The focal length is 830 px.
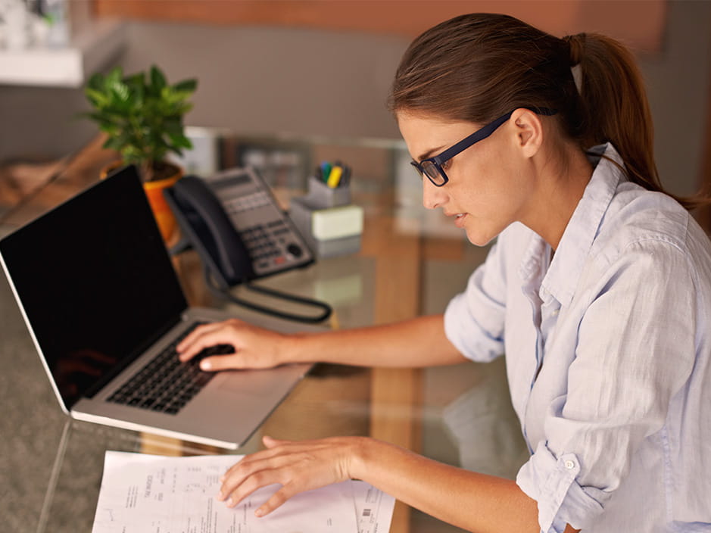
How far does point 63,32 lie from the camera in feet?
7.81

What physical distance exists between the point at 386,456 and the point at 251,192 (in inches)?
31.8

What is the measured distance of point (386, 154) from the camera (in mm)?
2070

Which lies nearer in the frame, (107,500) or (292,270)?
(107,500)

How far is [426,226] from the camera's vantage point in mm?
1738

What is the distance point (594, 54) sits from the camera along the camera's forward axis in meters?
1.01

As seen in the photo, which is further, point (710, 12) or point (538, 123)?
point (710, 12)

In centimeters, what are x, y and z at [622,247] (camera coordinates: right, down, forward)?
(29, -2, 90)

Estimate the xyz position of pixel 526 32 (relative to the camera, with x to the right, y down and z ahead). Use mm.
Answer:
(196, -269, 955)

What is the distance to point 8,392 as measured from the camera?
1.17m

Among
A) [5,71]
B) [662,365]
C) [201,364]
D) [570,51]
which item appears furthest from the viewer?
[5,71]

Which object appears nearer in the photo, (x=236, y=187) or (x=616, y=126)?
(x=616, y=126)

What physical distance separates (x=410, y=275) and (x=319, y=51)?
1.43 m

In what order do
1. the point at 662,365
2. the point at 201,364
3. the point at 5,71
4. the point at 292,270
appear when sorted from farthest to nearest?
the point at 5,71
the point at 292,270
the point at 201,364
the point at 662,365

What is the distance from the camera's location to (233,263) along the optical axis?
1480 mm

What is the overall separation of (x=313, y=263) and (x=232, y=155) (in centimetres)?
59

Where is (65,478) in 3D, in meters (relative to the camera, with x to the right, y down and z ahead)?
(-0.35, 0.26, 1.01)

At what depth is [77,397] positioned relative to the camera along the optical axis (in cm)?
113

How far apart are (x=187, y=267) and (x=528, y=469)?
33.7 inches

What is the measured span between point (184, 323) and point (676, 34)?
1.95 m

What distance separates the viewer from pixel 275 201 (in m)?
1.66

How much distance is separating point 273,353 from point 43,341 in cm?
33

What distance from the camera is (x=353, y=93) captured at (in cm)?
279
